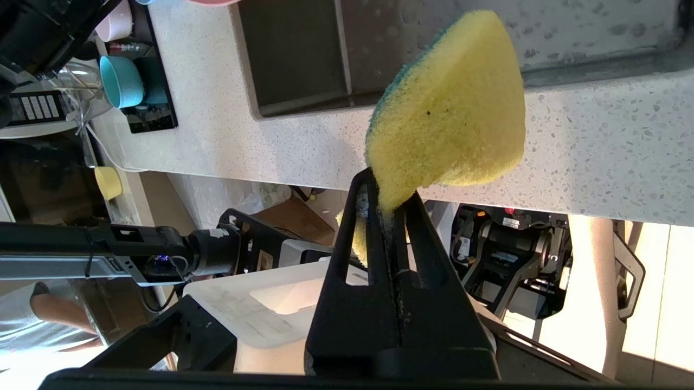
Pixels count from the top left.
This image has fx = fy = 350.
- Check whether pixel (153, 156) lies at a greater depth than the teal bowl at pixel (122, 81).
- yes
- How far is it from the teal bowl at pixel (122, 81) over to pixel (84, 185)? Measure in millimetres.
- 764 mm
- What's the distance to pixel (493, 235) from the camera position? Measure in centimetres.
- 105.3 cm
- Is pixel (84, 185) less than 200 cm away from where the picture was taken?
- yes
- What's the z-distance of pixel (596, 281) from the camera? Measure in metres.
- 0.861 m
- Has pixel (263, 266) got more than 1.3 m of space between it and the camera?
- no
